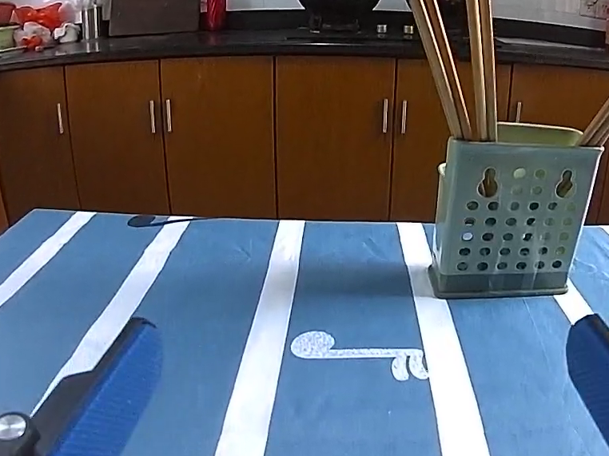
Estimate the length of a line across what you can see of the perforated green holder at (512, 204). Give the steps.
Physical size ~ 15.8 cm
Edge pixels: (507, 295), (525, 124)
Size in the image = sqrt((525 - 507)**2 + (295 - 124)**2) = 172 px
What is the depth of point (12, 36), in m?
1.731
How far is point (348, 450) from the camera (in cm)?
26.2
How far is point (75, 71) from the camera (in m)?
1.451
